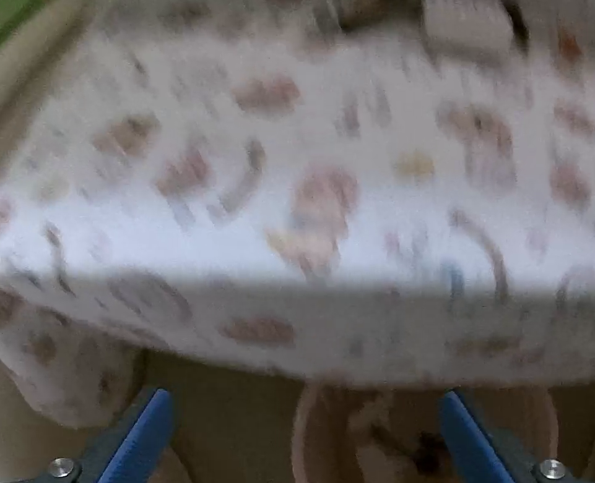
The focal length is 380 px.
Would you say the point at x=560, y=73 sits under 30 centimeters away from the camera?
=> Yes
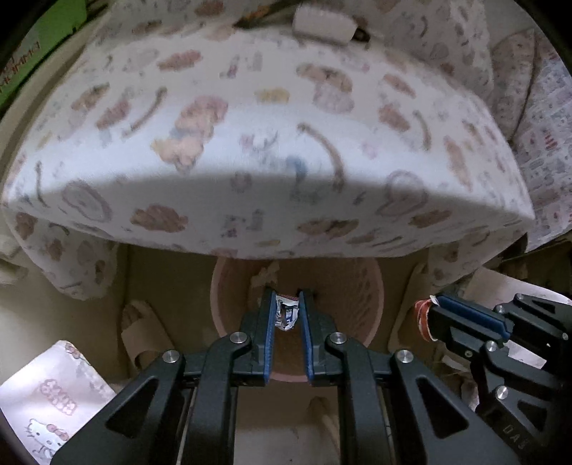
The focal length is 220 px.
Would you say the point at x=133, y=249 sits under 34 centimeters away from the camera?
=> No
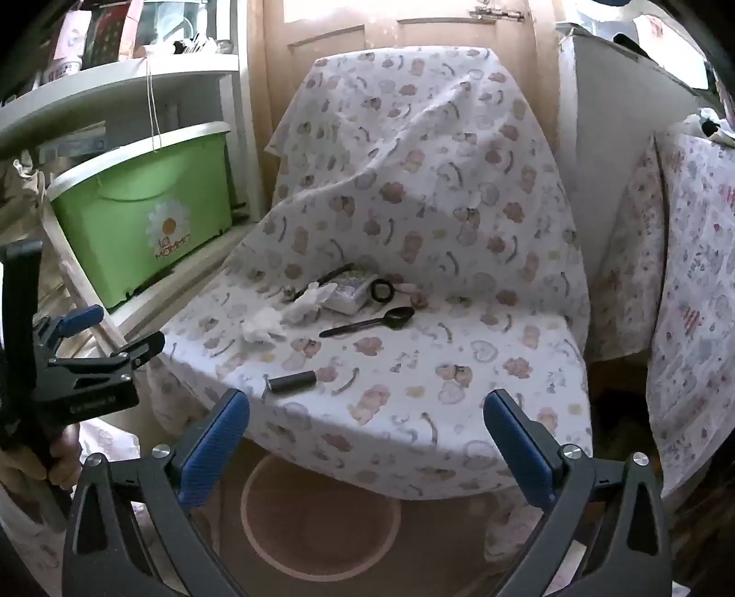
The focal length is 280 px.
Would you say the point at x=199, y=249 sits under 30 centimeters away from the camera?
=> No
